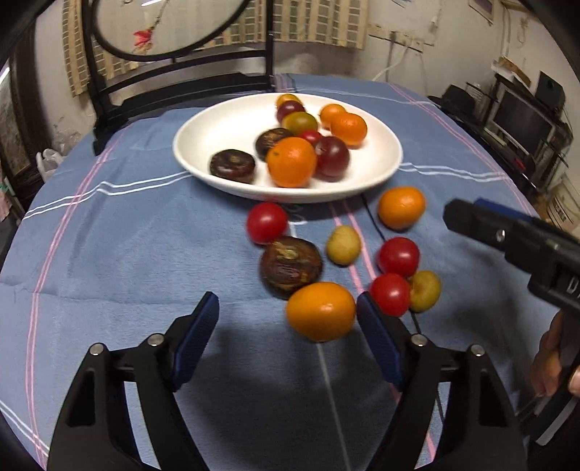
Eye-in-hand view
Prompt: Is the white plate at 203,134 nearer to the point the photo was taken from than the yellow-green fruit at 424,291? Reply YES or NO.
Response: NO

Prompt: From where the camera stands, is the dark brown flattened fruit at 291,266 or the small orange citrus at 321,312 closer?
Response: the small orange citrus

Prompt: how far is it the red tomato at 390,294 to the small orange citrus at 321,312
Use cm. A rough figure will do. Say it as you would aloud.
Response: five centimetres

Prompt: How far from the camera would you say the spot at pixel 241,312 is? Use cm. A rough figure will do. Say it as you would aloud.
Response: thirteen centimetres

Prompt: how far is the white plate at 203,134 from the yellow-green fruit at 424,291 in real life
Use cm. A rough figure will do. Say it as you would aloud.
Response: twenty-eight centimetres

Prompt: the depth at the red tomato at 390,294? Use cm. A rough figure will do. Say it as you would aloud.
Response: twelve centimetres

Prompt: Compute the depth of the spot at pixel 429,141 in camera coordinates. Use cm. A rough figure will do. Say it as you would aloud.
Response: twenty-nine centimetres

